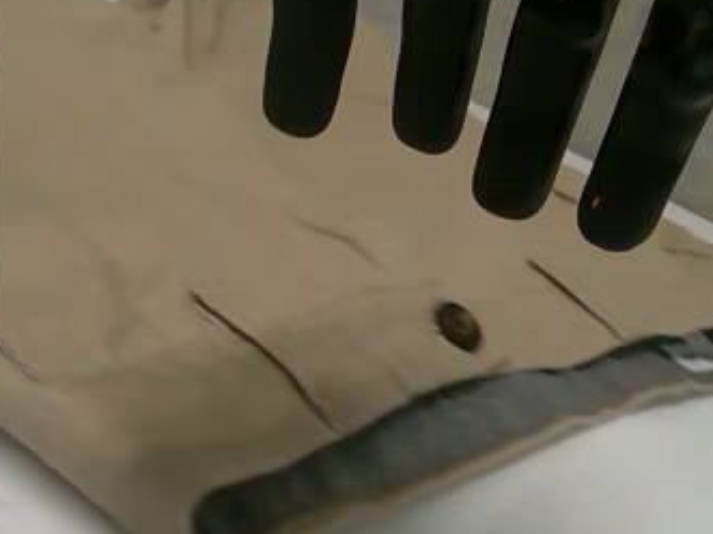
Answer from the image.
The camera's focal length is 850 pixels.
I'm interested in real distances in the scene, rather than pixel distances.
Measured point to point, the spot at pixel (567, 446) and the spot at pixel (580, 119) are forty-eight centimetres apart.
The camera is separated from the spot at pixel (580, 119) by seventy-one centimetres.
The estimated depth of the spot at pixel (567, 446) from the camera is twenty-seven centimetres.
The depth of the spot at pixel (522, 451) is twenty-six centimetres.
